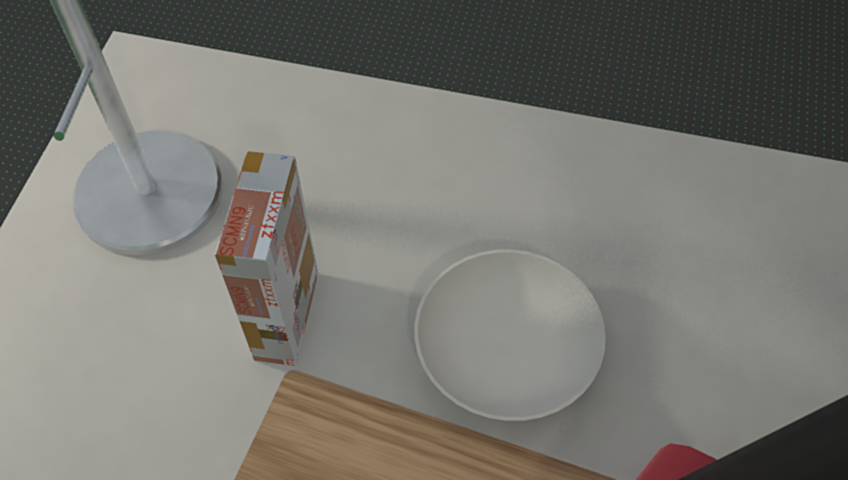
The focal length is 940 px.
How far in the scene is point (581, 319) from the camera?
2.636ft

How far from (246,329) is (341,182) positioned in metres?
0.208

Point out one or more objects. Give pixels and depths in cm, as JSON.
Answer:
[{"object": "box", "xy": [269, 257], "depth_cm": 66.5}]

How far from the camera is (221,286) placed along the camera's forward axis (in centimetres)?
84.8

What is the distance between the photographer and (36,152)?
195.7cm

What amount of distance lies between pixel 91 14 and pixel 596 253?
1686 millimetres

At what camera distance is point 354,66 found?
207.9 centimetres

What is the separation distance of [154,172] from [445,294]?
1.013ft

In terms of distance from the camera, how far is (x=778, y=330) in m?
0.821

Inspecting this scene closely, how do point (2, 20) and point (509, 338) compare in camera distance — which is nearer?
point (509, 338)

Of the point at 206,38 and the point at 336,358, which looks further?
the point at 206,38

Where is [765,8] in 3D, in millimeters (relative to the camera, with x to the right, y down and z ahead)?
(785, -532, 2167)

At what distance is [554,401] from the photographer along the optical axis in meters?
0.764

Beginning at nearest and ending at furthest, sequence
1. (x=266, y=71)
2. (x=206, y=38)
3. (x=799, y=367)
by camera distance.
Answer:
1. (x=799, y=367)
2. (x=266, y=71)
3. (x=206, y=38)

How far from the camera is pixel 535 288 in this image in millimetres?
828

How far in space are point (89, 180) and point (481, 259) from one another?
0.382 meters

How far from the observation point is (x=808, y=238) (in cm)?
87.1

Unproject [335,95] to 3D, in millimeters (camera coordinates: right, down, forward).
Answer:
(-91, -148, 967)
